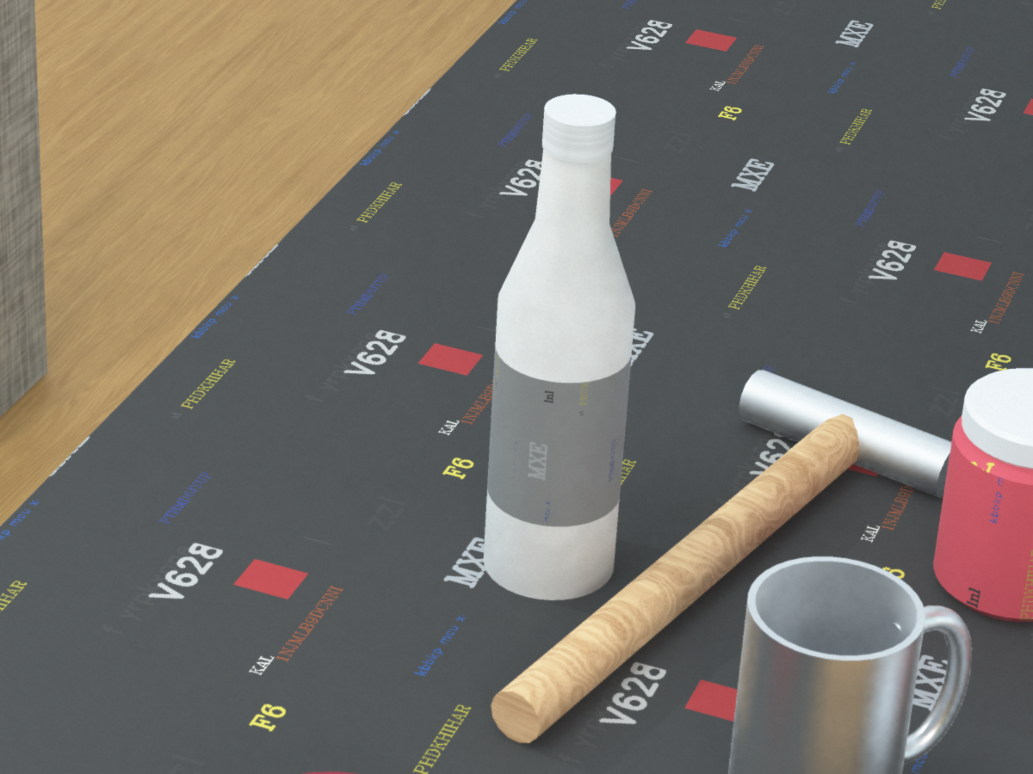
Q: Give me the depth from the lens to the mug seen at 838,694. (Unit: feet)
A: 3.8
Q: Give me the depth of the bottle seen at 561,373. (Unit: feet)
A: 4.3
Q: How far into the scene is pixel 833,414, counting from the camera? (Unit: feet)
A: 4.8
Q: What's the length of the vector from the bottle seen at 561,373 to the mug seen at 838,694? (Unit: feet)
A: 0.7
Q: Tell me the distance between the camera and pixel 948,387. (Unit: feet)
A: 5.1
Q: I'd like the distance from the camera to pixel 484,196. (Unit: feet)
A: 5.6
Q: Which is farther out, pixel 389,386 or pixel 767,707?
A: pixel 389,386
